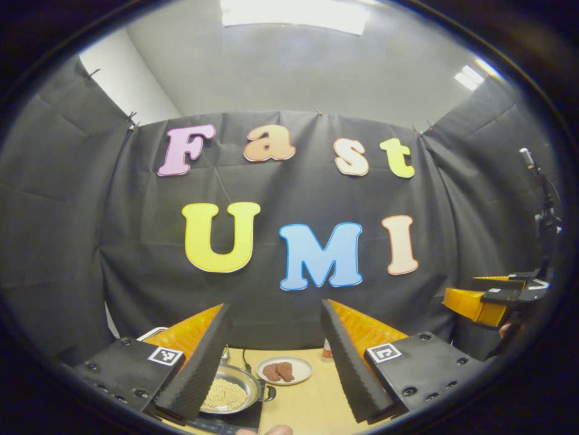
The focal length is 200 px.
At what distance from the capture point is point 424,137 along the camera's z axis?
76.6 cm

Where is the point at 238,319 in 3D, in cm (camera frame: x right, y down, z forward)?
(-22.1, 52.9, 74.2)

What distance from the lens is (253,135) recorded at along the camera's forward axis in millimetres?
843

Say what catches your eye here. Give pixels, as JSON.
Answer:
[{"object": "glossy black glass induction cooktop", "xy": [247, 418]}]

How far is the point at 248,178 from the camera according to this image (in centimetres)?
82.4

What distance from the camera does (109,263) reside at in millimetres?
678

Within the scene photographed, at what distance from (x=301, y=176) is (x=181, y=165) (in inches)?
23.74

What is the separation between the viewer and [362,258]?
75.0cm

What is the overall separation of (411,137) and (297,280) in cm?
99.9

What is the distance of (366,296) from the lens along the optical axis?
0.743m

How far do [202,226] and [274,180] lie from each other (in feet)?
1.252

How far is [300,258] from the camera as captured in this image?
0.770m

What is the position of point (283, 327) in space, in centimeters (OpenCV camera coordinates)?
(-1.7, 57.1, 75.7)

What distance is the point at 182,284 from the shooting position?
72.5 centimetres

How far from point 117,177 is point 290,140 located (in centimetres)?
98.3
